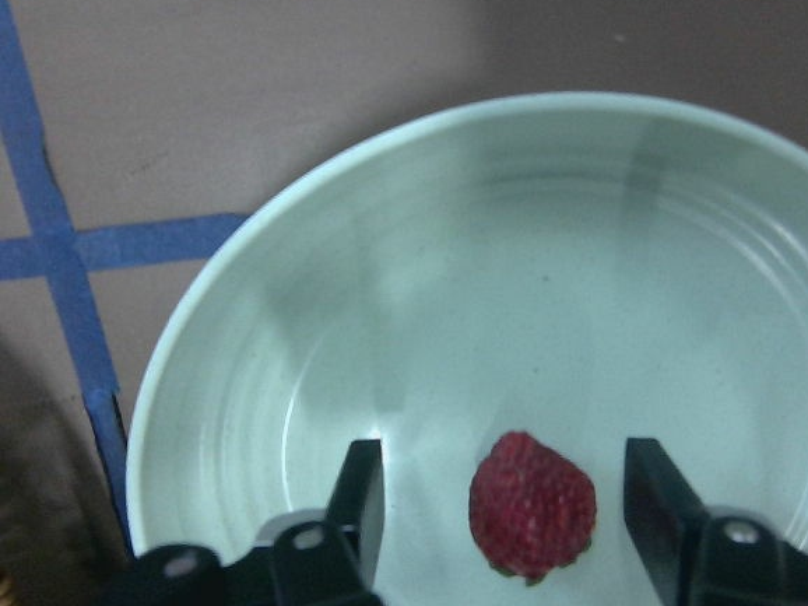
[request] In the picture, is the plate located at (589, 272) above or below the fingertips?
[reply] above
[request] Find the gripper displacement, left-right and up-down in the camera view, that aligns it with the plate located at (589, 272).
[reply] 1.9 centimetres to the right, 4.8 centimetres up
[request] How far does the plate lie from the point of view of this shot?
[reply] about 15.5 centimetres
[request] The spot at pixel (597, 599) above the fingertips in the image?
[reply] no
